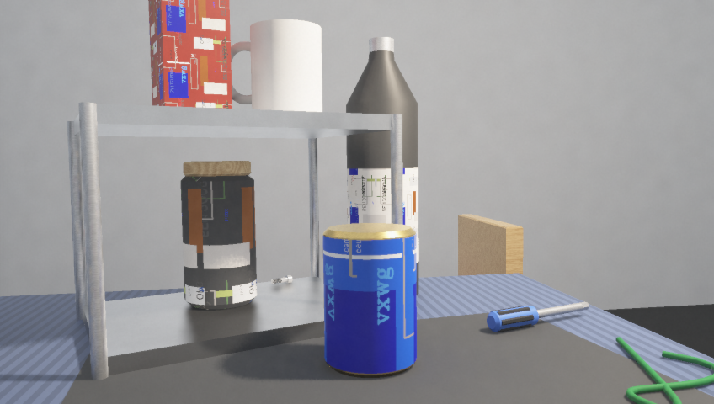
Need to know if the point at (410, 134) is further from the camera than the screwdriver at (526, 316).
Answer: Yes
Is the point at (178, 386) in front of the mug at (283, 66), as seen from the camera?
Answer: Yes
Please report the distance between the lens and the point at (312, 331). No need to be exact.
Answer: 0.52 m
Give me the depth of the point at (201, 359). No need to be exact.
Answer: 0.47 m
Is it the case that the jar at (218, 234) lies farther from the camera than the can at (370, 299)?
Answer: Yes
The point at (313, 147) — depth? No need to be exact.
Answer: 0.71 m
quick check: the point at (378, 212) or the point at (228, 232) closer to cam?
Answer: The point at (228, 232)
